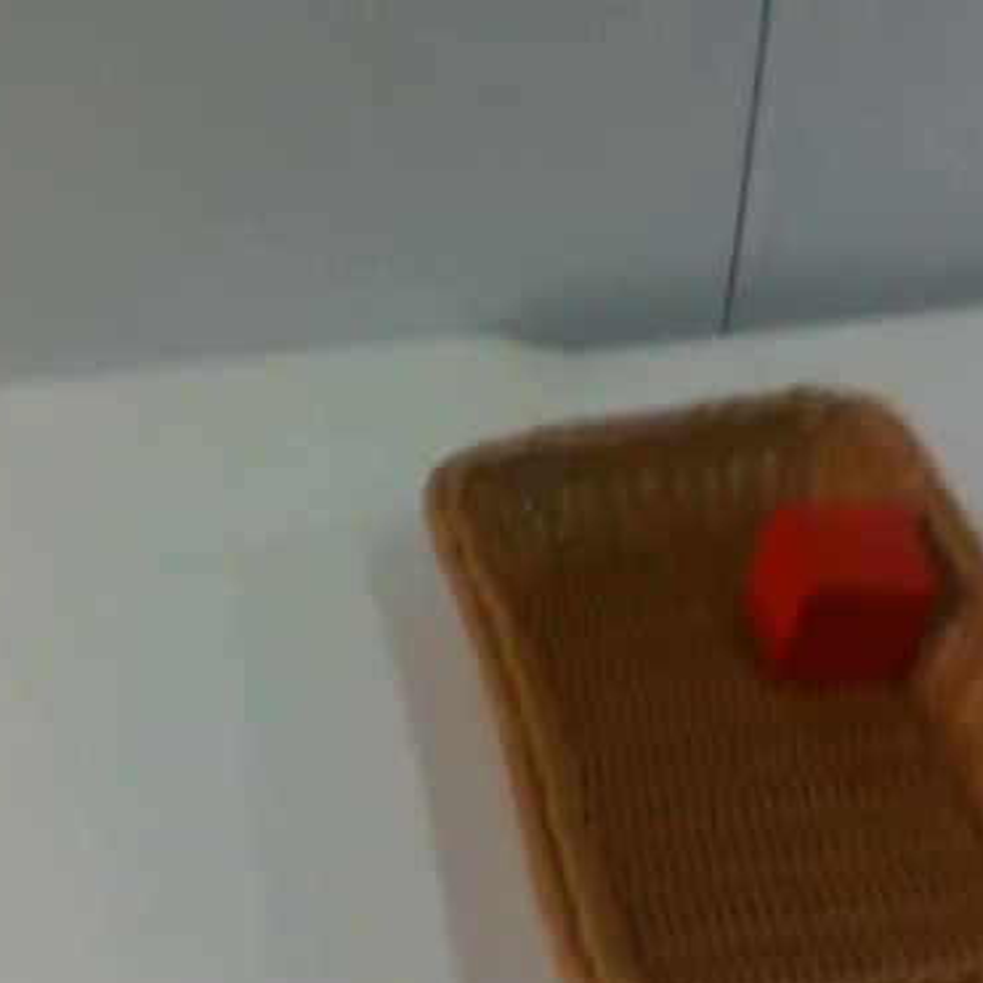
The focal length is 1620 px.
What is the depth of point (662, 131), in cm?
80.2
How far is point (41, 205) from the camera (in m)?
0.77
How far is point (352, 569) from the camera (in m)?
0.70
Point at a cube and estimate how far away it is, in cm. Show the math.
Location: (843, 577)
Edges: (747, 592), (936, 592)
Size in pixels = 936 - 747 = 189 px
Real size ~ 7.2 cm
Distance = focal length * real size / size in pixels = 1620 * 7.2 / 189 = 61.7 cm
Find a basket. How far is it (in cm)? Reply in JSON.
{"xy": [790, 875], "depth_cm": 55.2}
